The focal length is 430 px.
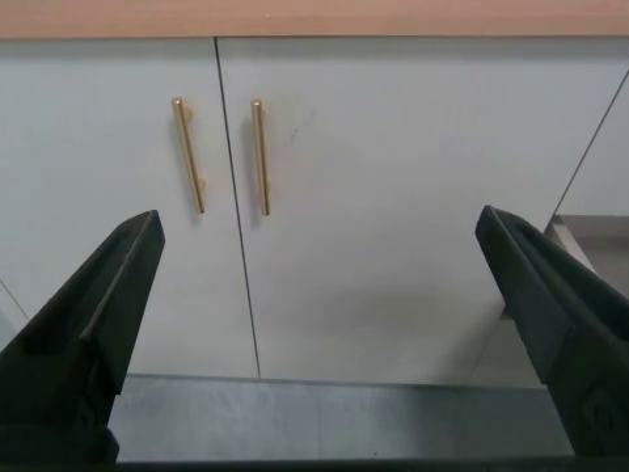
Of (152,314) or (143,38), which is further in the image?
(152,314)

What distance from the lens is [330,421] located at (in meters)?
0.781

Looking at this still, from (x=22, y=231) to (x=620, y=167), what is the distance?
26.86 inches

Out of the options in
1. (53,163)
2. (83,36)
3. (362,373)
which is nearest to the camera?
(83,36)

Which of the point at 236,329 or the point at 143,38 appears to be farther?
the point at 236,329

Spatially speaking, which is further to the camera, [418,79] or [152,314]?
[152,314]

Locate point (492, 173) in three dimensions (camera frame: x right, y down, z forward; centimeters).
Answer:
(18.3, -6.4, 44.9)

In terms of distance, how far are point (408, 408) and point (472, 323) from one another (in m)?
0.274

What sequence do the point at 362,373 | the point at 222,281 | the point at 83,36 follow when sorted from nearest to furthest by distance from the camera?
the point at 83,36, the point at 222,281, the point at 362,373

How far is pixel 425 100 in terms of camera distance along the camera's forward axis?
1.295 feet

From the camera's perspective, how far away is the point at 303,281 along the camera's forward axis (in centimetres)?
55.9

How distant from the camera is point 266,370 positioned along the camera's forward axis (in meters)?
0.705

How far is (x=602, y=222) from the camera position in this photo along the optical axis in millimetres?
523

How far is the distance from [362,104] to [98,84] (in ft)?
0.800

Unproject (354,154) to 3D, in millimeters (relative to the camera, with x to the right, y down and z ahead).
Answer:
(40, -82, 432)

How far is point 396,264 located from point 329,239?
0.312 feet

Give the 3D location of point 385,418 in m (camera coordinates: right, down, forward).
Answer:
(0.132, 0.339, 0.790)

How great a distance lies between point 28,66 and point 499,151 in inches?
17.89

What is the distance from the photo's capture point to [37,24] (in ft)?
1.134

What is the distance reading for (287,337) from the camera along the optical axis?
64.2cm

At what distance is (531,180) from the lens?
0.456m

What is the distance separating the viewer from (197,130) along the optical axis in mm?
413

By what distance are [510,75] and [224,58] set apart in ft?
0.817
